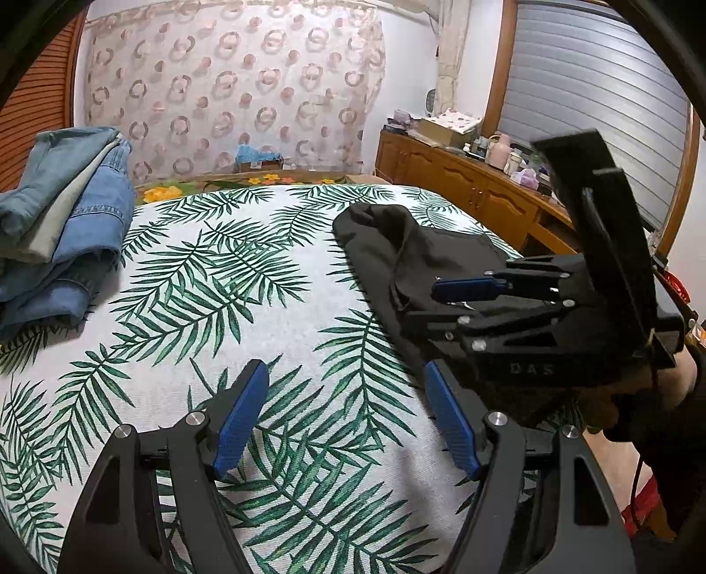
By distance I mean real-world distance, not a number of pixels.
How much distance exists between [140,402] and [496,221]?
1.534 meters

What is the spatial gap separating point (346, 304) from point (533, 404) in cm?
16.7

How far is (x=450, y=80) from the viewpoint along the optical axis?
1497mm

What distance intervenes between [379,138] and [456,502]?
238.4cm

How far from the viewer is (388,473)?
11.8cm

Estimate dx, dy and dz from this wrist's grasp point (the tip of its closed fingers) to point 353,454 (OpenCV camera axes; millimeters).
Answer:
(4, 47, -5)

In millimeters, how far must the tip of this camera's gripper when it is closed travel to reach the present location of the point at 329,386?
32

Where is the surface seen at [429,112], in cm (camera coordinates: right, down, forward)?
(69.1, -152.6, 181.5)

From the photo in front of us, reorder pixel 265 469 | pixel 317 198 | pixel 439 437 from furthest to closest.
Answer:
pixel 317 198
pixel 439 437
pixel 265 469

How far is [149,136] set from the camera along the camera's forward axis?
1.282m

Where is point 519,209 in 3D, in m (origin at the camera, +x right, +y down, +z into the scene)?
(0.861, -0.437, 1.112)

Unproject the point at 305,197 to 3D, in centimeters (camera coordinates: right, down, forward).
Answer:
(-5.9, -14.2, 37.0)

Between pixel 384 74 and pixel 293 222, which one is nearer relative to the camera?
pixel 293 222

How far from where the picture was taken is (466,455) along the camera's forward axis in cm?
6.5

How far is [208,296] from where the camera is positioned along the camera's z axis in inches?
7.63

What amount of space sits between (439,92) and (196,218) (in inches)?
85.45

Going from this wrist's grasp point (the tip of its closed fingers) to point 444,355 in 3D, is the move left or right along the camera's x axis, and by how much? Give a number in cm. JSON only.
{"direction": "right", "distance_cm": 6.5}

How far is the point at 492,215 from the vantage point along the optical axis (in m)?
1.272

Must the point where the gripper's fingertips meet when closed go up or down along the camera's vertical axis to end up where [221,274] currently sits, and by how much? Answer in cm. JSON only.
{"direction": "up", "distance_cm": 5.4}

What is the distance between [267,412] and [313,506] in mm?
57

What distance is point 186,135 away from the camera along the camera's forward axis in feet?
4.672

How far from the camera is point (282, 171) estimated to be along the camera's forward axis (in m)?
1.338

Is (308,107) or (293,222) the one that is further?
(308,107)

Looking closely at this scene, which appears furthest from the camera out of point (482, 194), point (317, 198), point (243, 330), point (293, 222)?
point (482, 194)

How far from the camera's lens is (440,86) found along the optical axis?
1.560m

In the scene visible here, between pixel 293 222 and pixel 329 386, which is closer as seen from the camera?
pixel 329 386

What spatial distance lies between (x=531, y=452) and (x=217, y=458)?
0.093 meters
